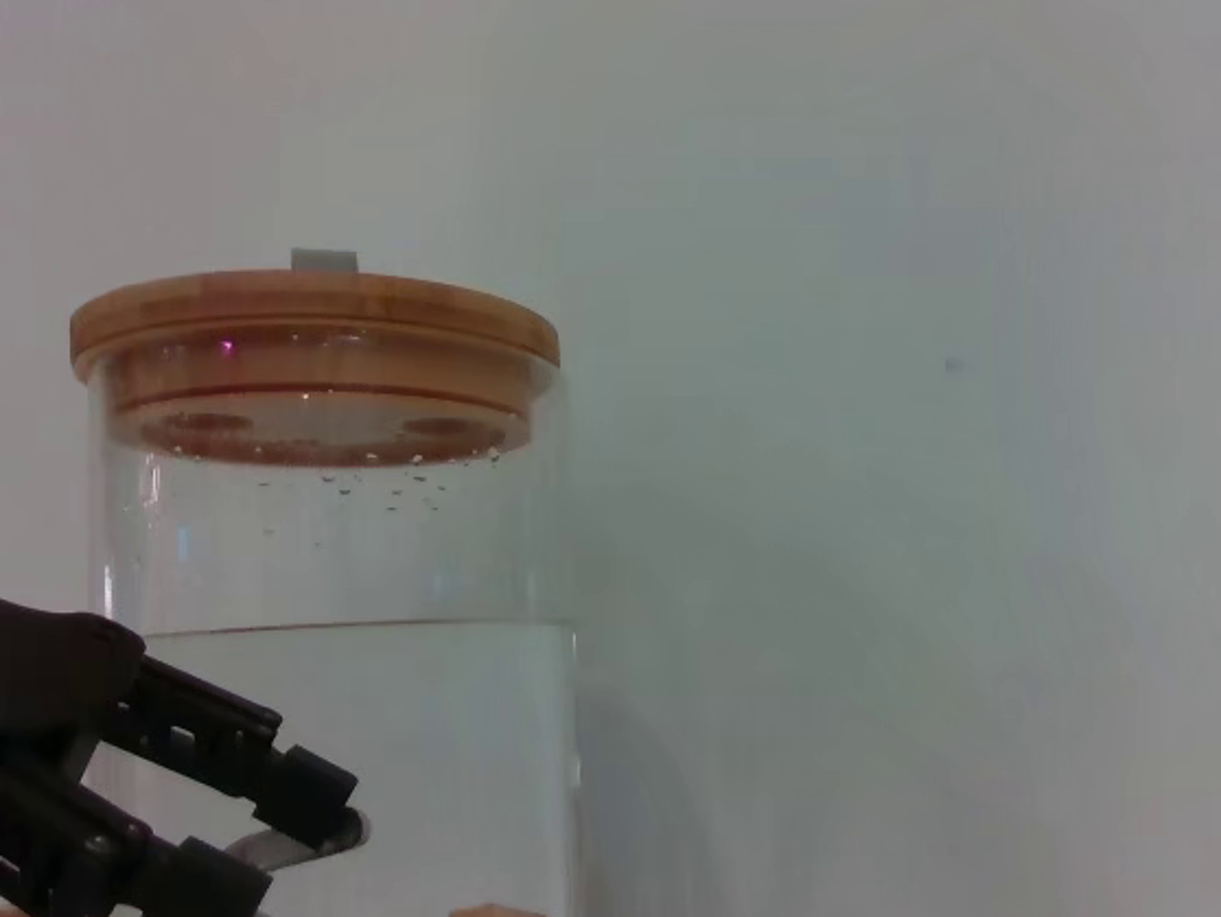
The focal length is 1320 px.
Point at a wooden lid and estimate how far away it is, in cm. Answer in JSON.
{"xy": [230, 303], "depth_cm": 37.2}
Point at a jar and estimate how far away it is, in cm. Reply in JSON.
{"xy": [329, 449], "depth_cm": 38.3}
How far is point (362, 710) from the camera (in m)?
0.37
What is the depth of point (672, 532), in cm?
53.0
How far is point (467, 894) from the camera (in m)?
0.38
